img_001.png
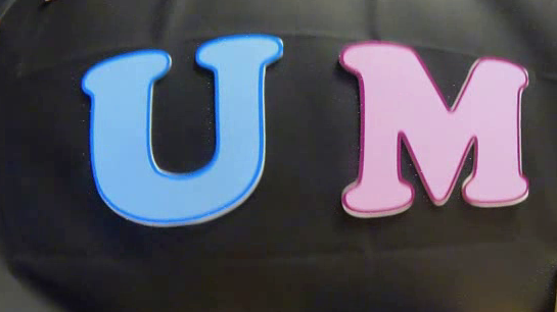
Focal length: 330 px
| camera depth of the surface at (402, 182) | 482 millimetres |
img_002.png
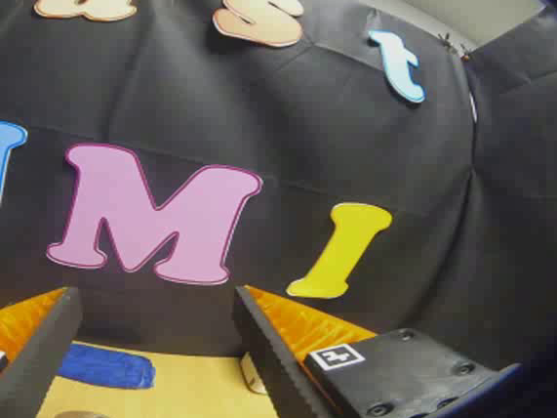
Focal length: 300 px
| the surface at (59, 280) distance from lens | 494 millimetres |
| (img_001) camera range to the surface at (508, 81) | 485 millimetres |
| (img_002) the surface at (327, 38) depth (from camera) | 603 millimetres |
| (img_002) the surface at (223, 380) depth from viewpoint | 683 millimetres |
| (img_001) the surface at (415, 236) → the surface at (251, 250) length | 264 millimetres |
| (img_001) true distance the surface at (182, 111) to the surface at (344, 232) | 325 millimetres |
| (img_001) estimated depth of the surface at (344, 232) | 488 millimetres |
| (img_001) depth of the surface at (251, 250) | 491 millimetres |
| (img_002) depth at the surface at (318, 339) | 102 millimetres |
